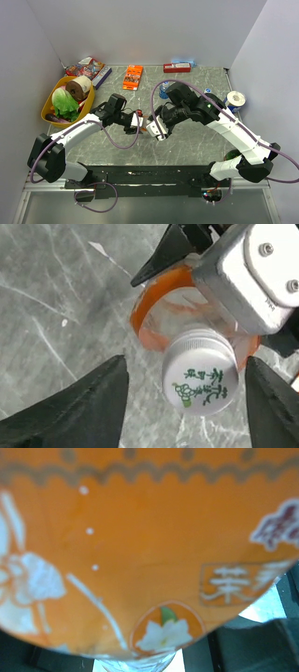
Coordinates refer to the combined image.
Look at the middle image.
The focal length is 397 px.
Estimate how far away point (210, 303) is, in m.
0.177
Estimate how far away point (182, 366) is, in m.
0.149
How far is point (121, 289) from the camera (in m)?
0.448
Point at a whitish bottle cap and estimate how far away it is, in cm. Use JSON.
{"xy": [199, 372], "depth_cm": 14.9}
